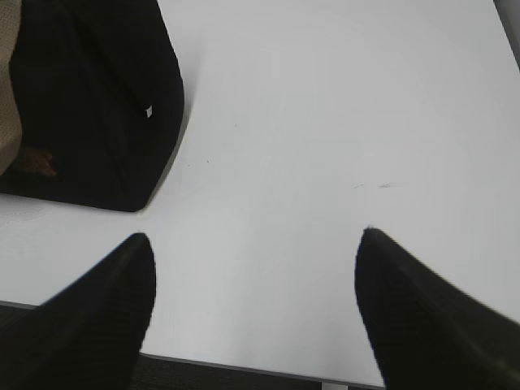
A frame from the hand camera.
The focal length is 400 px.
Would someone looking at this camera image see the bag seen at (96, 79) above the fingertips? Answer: Yes.
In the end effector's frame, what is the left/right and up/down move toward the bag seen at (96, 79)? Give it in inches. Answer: Move 4.3 in left and 0.8 in up.
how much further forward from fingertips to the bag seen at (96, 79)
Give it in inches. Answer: 7.4 in more.
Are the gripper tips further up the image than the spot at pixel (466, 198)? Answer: No.
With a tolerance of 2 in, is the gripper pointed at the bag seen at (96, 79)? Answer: No
